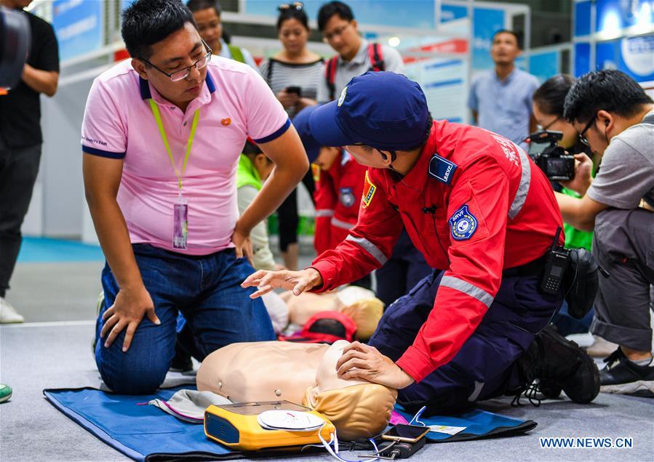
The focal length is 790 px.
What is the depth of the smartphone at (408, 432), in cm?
196.6
